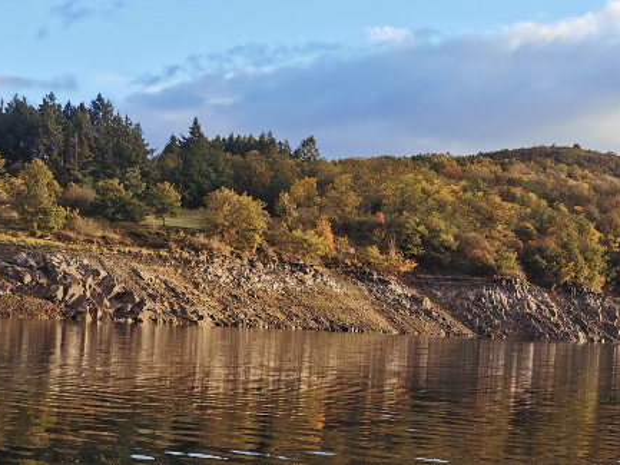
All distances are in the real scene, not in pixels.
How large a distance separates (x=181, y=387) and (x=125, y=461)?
1200 centimetres

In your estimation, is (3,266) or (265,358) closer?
(265,358)

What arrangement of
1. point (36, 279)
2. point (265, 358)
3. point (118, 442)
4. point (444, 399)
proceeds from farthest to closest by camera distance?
point (36, 279)
point (265, 358)
point (444, 399)
point (118, 442)

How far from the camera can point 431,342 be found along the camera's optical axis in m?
66.5

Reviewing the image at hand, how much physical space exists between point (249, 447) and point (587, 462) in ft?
21.9

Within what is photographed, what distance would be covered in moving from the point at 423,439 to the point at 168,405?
669 cm

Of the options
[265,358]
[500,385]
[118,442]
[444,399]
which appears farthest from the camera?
[265,358]

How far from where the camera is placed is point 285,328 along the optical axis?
74.9 metres

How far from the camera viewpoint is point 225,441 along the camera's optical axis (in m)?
19.1

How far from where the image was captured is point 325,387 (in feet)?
101

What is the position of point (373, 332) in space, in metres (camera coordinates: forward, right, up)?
(77.55, 5.06, -8.05)

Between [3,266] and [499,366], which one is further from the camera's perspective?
[3,266]

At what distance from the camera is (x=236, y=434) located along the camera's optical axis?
65.9ft

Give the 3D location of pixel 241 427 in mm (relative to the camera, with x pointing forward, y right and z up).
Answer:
(21072, -1493, -4237)

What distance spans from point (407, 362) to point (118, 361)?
46.7 feet

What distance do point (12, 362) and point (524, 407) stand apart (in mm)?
16806

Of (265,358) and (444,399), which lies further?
(265,358)

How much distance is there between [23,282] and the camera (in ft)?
235

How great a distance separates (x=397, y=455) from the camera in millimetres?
18429

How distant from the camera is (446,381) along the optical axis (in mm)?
35488

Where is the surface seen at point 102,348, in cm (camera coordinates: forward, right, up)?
(4155, -888, -497)

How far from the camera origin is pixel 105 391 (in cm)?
2599

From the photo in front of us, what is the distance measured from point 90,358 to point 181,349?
315 inches
